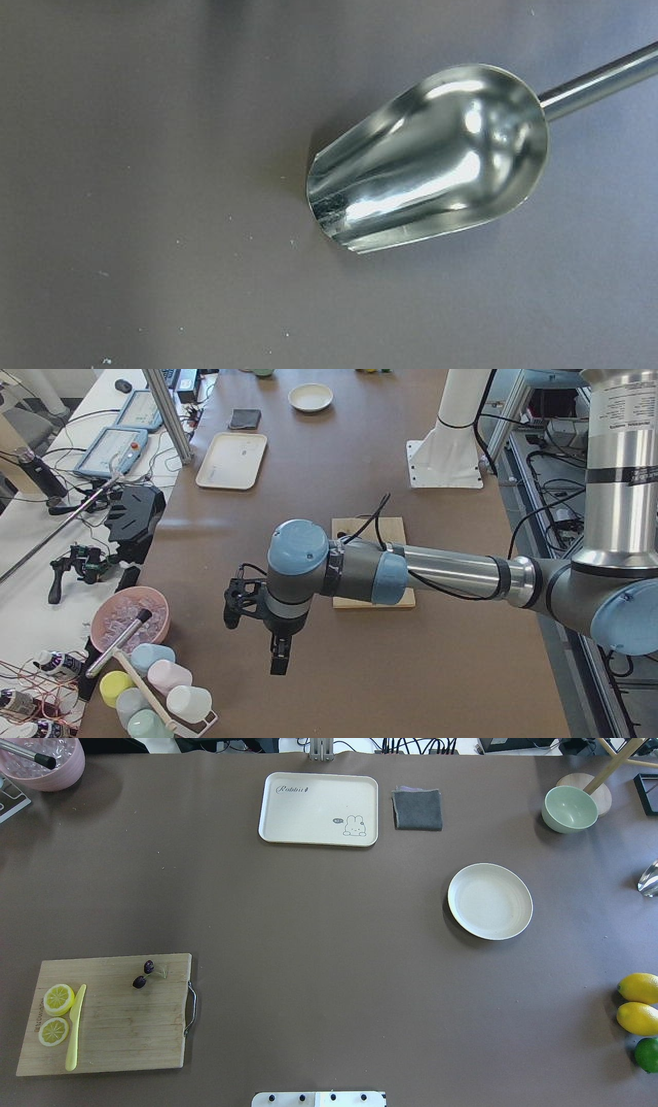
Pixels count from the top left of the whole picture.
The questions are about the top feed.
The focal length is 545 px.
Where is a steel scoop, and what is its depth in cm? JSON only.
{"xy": [428, 158], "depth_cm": 34.0}
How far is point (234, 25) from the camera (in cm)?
35.2
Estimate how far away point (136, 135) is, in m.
0.35
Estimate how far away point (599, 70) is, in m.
0.33
